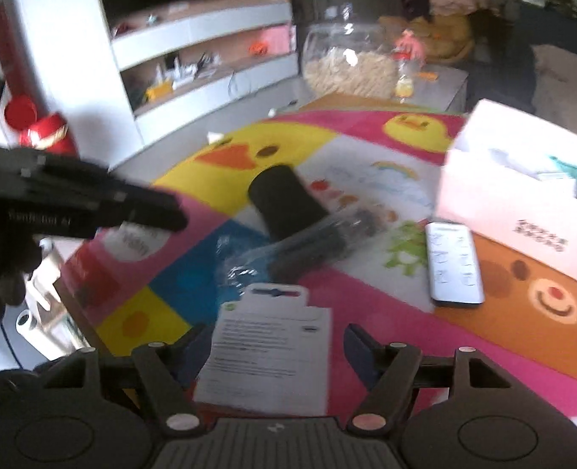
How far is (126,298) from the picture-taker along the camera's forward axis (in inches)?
9.22

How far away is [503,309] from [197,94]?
7.418 ft

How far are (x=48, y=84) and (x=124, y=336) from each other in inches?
70.18

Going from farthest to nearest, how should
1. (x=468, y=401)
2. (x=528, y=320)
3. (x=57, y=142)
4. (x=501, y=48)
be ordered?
(x=501, y=48)
(x=57, y=142)
(x=528, y=320)
(x=468, y=401)

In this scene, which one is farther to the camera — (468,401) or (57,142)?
(57,142)

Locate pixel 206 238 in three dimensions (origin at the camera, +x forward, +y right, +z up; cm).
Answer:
(27.9, -7.4, -0.3)

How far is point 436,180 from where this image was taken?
0.314 meters

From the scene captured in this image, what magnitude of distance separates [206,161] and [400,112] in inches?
12.42

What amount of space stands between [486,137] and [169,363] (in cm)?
41.8

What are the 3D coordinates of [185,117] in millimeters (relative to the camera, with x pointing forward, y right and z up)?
(2026, -712, 825)

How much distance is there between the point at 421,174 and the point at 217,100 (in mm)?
2178

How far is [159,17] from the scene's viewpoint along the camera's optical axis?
1.670 metres

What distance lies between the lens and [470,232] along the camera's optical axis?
0.249m

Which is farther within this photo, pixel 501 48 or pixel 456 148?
pixel 501 48

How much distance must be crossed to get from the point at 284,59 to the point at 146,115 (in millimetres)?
1405

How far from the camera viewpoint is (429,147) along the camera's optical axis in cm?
37.1

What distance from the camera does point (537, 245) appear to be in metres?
0.205

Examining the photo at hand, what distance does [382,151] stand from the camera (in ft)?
1.203

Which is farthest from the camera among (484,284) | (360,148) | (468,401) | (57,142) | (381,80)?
(57,142)

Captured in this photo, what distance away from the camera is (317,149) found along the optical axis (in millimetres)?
382

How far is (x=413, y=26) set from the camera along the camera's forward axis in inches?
76.73

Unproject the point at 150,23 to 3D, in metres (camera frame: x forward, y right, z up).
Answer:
(1.645, -0.910, 1.454)

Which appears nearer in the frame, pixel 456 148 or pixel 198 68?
pixel 456 148
